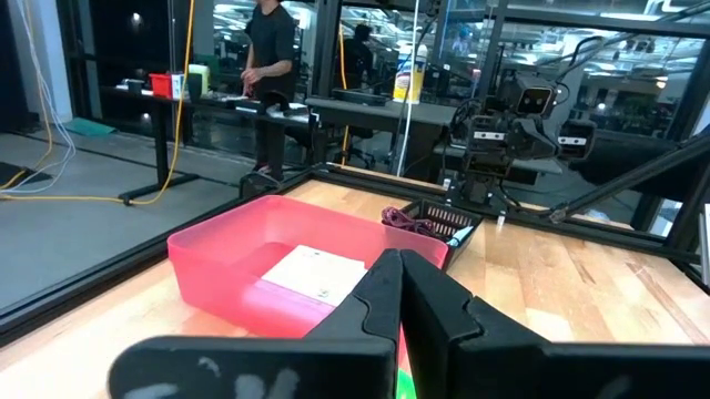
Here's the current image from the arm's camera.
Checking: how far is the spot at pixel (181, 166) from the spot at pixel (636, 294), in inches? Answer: 147.4 inches
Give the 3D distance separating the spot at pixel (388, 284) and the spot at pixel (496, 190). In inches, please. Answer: 27.9 inches
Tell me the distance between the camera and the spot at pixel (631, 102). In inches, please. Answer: 99.2 inches
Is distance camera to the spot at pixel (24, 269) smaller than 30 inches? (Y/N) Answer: N
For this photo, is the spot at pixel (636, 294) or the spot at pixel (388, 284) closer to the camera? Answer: the spot at pixel (388, 284)
